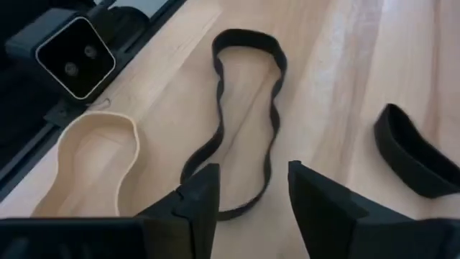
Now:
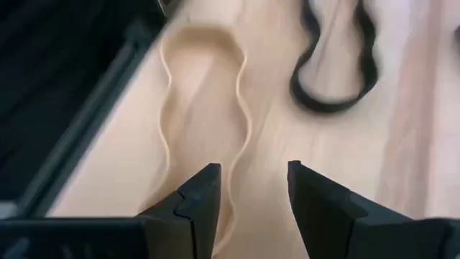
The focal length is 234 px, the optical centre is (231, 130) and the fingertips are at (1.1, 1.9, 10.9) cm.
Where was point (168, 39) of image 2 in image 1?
[73, 125]
